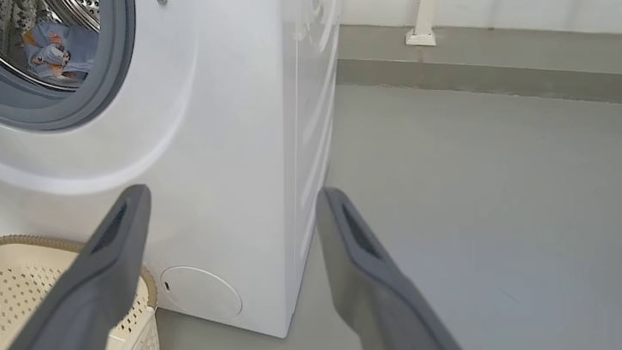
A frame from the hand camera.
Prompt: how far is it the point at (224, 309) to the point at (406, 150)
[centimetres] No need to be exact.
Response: distance from the point at (224, 309) to the point at (406, 150) is roughly 49 cm

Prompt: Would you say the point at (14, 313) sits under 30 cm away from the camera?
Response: no

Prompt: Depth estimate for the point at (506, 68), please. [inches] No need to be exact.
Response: The point at (506, 68) has a depth from the camera of 38 in.

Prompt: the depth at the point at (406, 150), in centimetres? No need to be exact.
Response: The distance from the camera to the point at (406, 150) is 85 cm.

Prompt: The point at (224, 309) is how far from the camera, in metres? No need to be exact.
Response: The point at (224, 309) appears at a camera distance of 0.50 m.

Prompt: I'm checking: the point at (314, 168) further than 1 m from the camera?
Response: no

